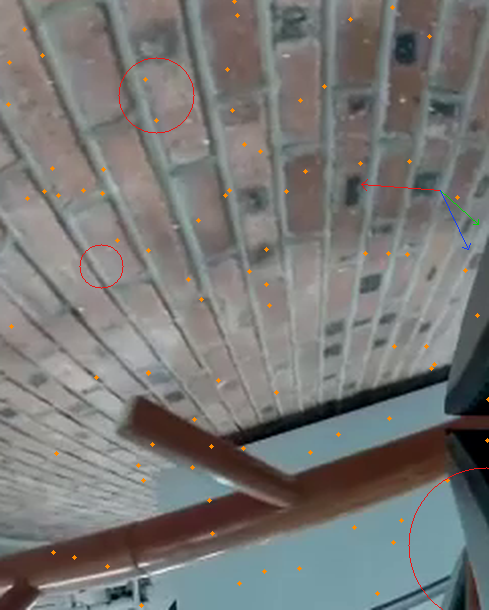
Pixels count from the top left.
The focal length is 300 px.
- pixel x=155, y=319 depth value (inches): 18.6
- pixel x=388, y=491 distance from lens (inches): 4.9
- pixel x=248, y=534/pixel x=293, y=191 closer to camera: pixel x=248, y=534
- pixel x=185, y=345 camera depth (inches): 20.8
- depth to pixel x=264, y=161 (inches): 13.8
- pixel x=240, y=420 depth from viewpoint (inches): 30.8
